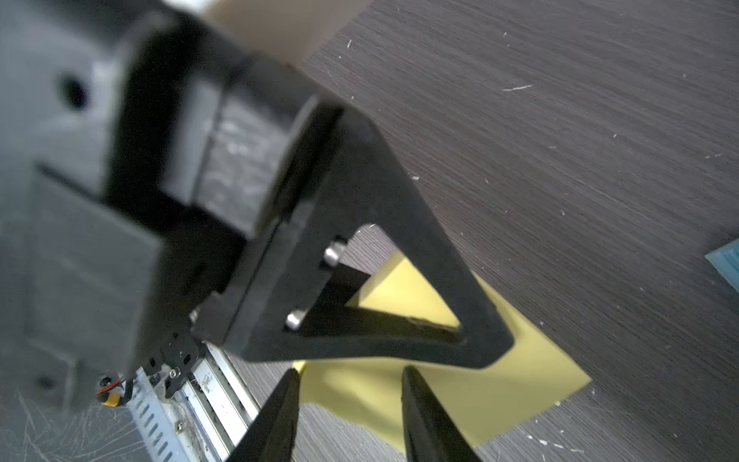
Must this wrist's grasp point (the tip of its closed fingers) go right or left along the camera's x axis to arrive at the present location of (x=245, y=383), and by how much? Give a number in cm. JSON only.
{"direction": "left", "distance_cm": 11.2}

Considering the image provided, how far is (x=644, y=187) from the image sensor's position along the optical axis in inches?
7.59

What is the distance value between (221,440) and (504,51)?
1.471ft

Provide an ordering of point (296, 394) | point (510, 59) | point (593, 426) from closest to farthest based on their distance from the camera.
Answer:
point (296, 394) → point (593, 426) → point (510, 59)

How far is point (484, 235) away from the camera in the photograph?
22.0 cm

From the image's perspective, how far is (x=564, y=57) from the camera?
0.745ft

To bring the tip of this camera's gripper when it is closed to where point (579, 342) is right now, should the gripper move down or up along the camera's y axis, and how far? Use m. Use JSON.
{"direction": "down", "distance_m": 0.023}

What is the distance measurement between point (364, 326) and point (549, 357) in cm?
6.3

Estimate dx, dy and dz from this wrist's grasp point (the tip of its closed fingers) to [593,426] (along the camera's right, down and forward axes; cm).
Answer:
(16.3, 7.3, 8.2)

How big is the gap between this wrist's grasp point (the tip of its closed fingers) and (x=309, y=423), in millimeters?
184

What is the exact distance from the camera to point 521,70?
0.236m

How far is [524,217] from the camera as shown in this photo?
213 mm

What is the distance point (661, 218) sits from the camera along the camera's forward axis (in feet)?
0.613

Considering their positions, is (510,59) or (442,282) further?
(510,59)

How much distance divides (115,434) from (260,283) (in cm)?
40.4

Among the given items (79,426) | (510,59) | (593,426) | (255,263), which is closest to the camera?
(255,263)

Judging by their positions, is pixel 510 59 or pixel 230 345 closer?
pixel 230 345

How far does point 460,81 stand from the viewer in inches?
9.87

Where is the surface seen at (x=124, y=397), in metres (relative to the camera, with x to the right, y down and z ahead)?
(-0.248, 0.164, 0.276)

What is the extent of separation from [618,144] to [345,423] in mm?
309

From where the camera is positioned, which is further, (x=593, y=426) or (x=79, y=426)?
(x=79, y=426)

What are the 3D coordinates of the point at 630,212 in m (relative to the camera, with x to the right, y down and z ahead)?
(0.205, -0.015, 0.193)

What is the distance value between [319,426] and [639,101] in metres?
0.366

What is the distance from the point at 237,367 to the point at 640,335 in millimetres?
338

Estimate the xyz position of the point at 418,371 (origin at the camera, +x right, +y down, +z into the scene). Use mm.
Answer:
(21, 44, 88)

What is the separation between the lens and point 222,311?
0.208ft

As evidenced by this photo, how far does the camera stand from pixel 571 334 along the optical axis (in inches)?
7.49
